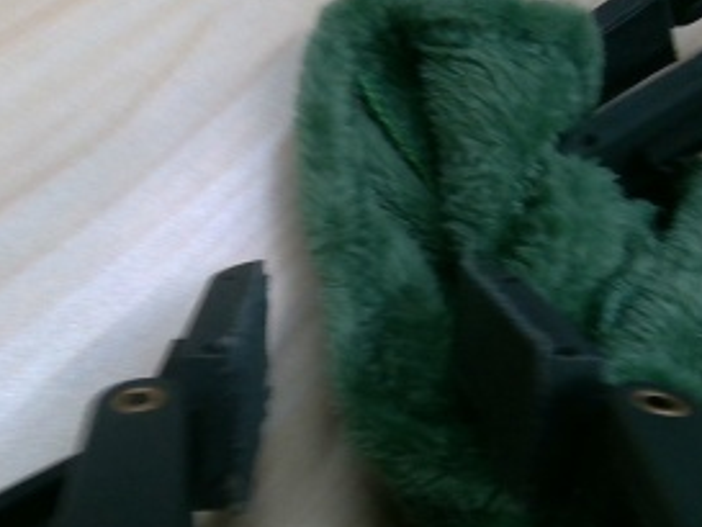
Please report the distance between the lens and the spot at [258, 302]. I need it in inches. Answer: 4
Please report the distance between the lens and the spot at [68, 523]. I need it in inches. Answer: 2
Please report the distance between the lens and the spot at [60, 245]. I need it in inches. Answer: 5
Please report the distance between the lens and the spot at [399, 8]. I need it in inches. Answer: 4
Please report the distance between the lens and the spot at [402, 381]. I need it in inches. Answer: 4
Please report the distance between the lens and the spot at [268, 16]. I need it in inches. Answer: 6
camera to the spot at [132, 42] distance pls
I need it in inches. Answer: 6
Tell me how far it is between the spot at [402, 381] and the spot at [132, 42]. I need it in inches. Answer: 5
